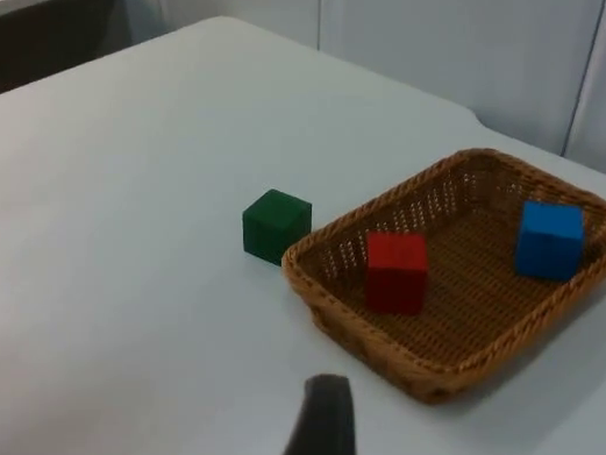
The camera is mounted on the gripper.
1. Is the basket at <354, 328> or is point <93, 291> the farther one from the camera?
point <93, 291>
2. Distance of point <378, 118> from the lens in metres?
0.918
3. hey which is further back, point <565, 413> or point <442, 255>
point <442, 255>
